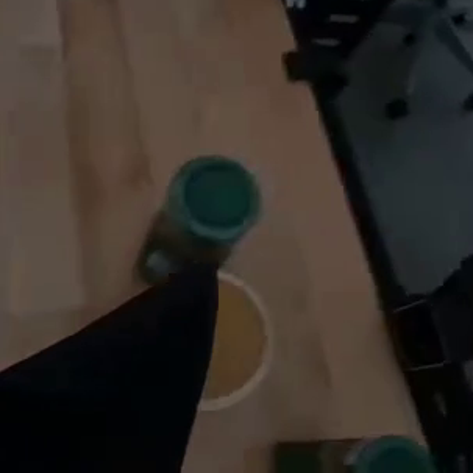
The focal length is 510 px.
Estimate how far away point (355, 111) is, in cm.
168.1
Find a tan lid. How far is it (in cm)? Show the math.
Pixel: (234, 341)
Opposite edges: (232, 403), (249, 285)
Size in pixels = √((249 − 232)² + (403 − 285)²) = 119 px
True size ≈ 4.9 cm
Distance from the camera = focal length × true size ÷ size in pixels = 510 × 4.9 ÷ 119 = 21.0 cm
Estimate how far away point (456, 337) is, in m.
0.335
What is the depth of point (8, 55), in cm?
35.0
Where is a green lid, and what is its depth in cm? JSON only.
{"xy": [213, 200], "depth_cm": 24.7}
